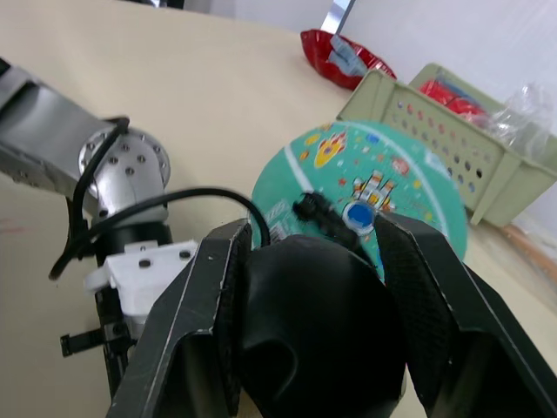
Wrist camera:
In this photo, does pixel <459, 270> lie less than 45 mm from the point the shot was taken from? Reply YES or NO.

NO

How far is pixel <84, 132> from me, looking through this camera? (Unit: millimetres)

224 mm

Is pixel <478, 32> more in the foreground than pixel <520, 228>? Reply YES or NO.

NO

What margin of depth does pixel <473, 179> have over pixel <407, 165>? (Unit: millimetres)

261 mm

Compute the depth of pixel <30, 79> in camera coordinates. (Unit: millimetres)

212 mm

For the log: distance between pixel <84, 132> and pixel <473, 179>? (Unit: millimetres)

483 mm

